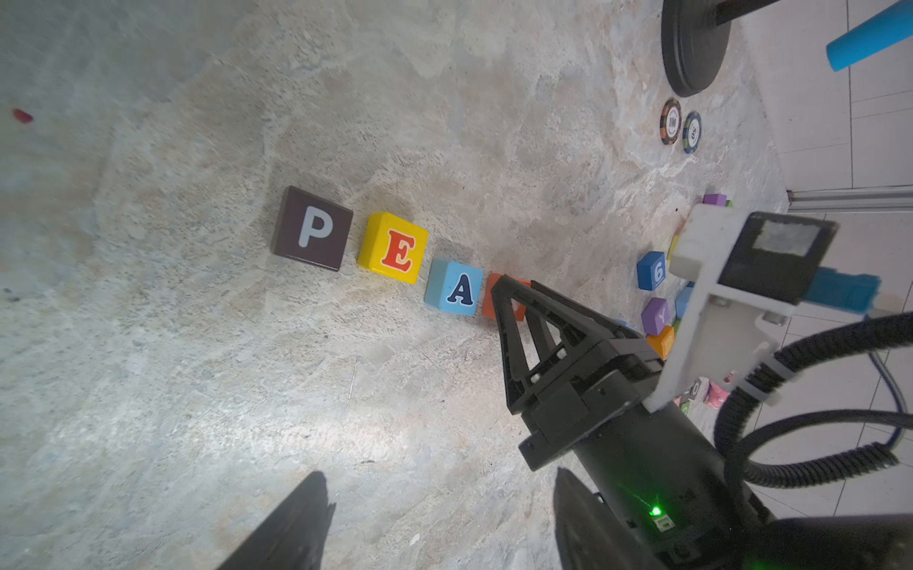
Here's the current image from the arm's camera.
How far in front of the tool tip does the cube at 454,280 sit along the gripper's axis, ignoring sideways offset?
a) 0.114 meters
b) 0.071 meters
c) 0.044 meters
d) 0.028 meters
a

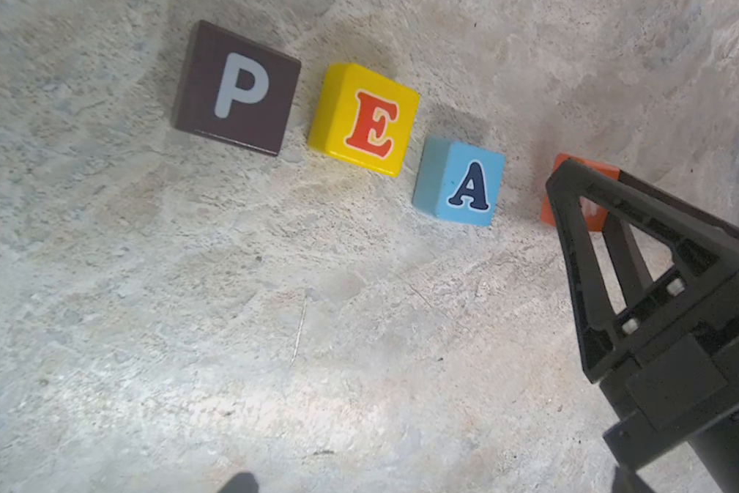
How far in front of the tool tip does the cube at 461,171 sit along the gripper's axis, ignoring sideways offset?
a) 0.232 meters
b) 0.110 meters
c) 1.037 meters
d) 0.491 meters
b

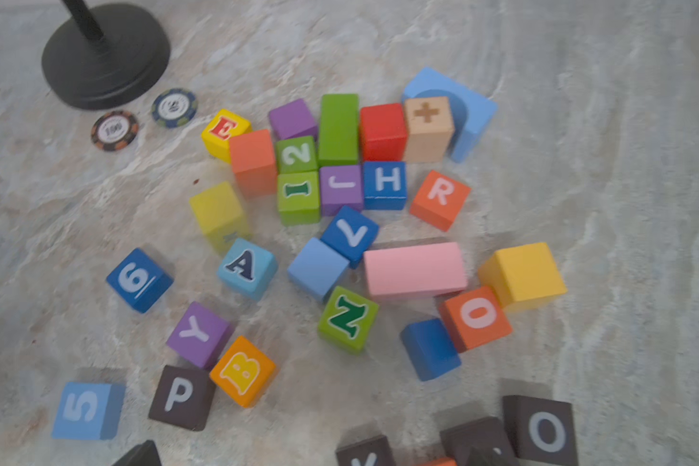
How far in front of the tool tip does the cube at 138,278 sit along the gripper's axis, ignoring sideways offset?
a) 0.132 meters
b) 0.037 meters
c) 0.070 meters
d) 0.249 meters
a

